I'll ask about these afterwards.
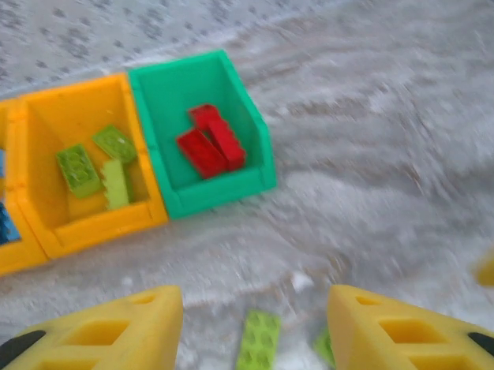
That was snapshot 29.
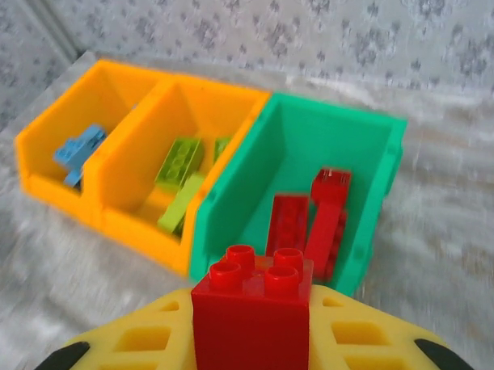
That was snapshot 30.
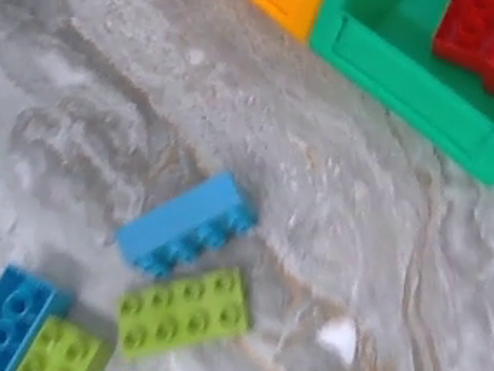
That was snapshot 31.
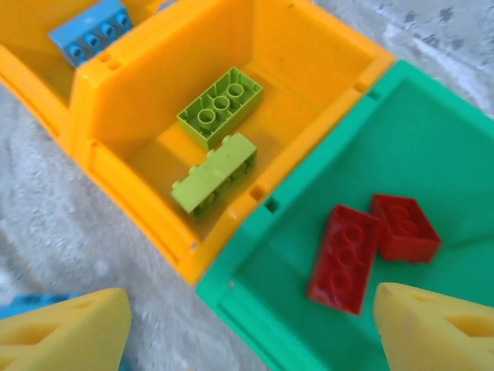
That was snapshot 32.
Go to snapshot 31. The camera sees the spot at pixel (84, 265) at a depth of 0.377 m.
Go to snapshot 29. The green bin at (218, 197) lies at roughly 0.329 m from the camera.
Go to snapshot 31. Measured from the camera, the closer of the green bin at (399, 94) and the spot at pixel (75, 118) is the green bin at (399, 94).
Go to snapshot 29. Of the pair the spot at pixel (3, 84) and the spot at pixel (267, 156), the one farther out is the spot at pixel (3, 84).
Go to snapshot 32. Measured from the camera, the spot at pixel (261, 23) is 0.229 m away.
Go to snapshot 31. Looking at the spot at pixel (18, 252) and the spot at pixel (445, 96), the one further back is the spot at pixel (18, 252).
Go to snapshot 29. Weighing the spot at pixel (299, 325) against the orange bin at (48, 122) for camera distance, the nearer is the spot at pixel (299, 325).
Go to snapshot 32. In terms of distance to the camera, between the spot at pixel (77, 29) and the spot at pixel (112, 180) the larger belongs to the spot at pixel (77, 29).
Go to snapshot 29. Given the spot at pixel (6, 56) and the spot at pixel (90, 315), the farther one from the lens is the spot at pixel (6, 56).
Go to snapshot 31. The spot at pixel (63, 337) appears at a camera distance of 0.348 m.
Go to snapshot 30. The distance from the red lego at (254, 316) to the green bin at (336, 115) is 0.231 m.
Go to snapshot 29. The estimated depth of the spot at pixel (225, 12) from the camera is 0.518 m.
